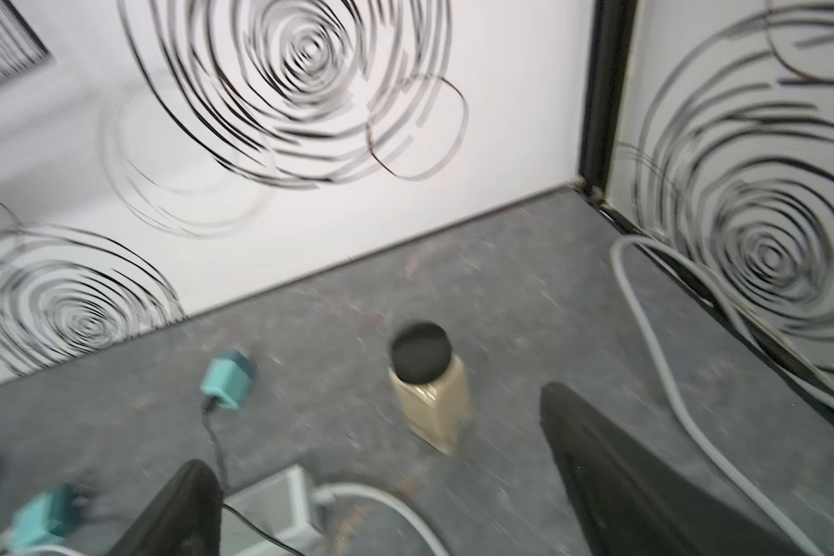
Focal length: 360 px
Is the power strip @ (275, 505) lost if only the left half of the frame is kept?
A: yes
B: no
B

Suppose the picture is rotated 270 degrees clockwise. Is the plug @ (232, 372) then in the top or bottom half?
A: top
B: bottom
B

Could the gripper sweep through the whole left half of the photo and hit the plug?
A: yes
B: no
A

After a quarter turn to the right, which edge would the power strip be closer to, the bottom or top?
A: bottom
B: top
B

